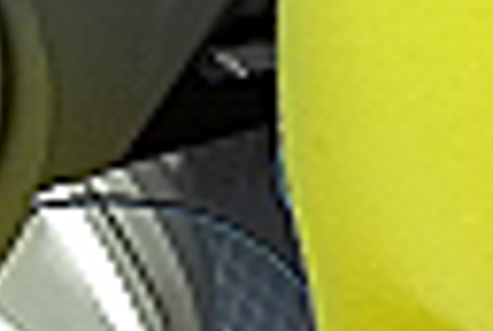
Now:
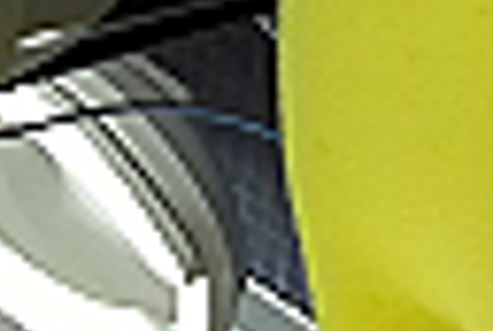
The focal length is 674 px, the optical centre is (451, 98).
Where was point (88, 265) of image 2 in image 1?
[57, 324]
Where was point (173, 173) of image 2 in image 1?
[155, 244]
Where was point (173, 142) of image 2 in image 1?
[159, 213]
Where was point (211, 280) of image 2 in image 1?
out of view
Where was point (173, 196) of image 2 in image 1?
[152, 267]
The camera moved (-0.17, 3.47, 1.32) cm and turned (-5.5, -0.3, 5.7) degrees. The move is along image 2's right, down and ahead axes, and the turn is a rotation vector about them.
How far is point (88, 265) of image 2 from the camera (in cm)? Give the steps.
Same point in image 1: (57, 324)
Lens distortion: small
With the camera's turn undone = (57, 324) rotated by (5.5, 0.3, -5.7) degrees = (94, 290)
Parallax in y = 290 - 265 = 25 px
Pixels from centre = 290 - 98 = 192 px
Depth = (focal length * move down - pixels from centre * move ahead) / parallax = (674 * 3.47 - 192 * 1.32) / 25 = (2338.78 - 253.44) / 25 = 2085.34 / 25 = 83.4 cm
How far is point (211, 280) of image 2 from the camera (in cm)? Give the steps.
Same point in image 1: out of view, so can't triangulate
Depth by eye ~ 68.6 cm
